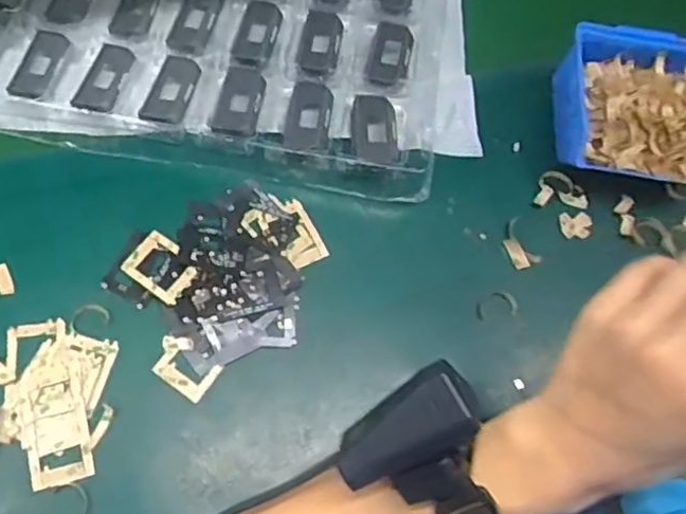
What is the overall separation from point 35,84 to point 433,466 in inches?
17.35

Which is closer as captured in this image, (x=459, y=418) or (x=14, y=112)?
(x=459, y=418)

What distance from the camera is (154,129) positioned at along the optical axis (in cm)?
52.8

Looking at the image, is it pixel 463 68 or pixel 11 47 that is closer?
pixel 11 47

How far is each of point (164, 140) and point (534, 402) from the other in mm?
355

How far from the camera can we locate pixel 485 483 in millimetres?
334

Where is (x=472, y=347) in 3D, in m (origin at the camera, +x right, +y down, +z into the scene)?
(0.096, 0.067, 0.508)

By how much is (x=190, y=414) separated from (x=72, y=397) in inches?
3.20

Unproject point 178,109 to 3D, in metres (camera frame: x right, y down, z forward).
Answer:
(-0.139, -0.125, 0.534)

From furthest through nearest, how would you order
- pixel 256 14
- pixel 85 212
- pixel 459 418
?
pixel 256 14, pixel 85 212, pixel 459 418

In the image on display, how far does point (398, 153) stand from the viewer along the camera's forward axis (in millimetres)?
526

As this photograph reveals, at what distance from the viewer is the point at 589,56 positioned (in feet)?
1.85

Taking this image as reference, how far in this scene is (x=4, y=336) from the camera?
0.45 m

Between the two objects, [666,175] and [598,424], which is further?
[666,175]

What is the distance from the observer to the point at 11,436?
425 millimetres

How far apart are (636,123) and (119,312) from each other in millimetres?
434

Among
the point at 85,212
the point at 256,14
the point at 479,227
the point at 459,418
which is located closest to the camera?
the point at 459,418

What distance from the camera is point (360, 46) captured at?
23.62 inches

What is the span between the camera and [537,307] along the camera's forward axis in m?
0.52

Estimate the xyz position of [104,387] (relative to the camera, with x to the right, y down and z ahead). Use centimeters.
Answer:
(-16.6, 9.1, 44.8)

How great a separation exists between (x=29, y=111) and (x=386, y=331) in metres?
0.35

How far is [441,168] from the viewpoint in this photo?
0.56 m

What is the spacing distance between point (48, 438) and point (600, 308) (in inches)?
13.72
